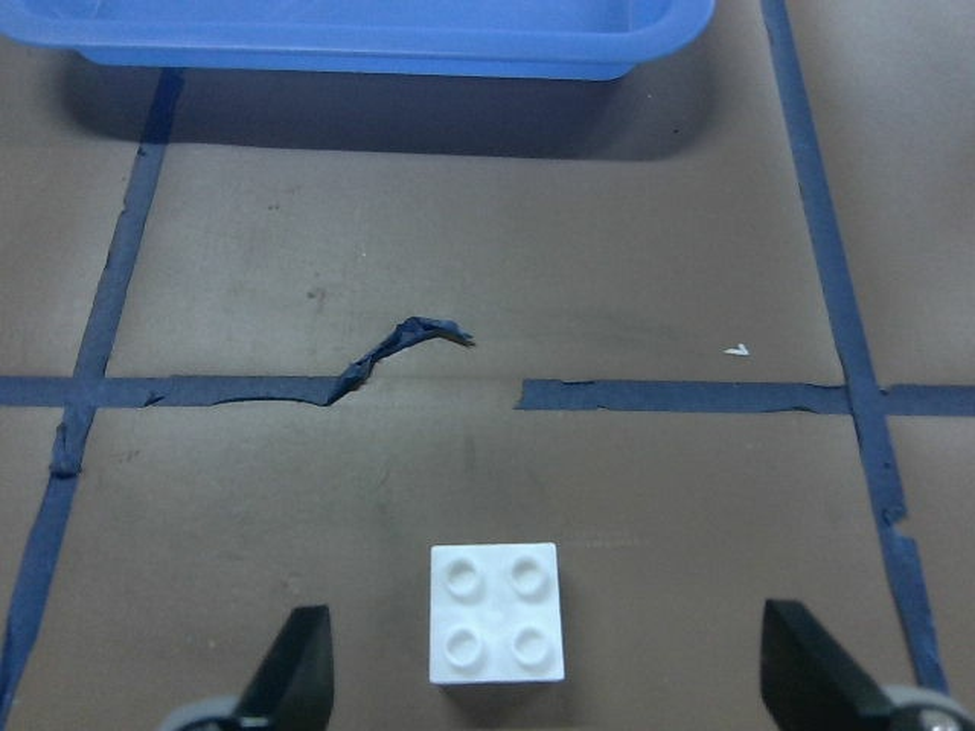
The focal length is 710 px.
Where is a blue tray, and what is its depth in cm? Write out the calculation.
Location: (546, 38)
Endpoints: (20, 39), (690, 39)
Apparent span = 690 - 20 = 670 px
Physical span: about 22.8 cm
Depth = focal length * physical span / apparent span = 710 * 22.8 / 670 = 24.2 cm
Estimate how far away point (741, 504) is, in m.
0.203
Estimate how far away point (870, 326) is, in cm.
22.7
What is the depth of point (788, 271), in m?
0.235
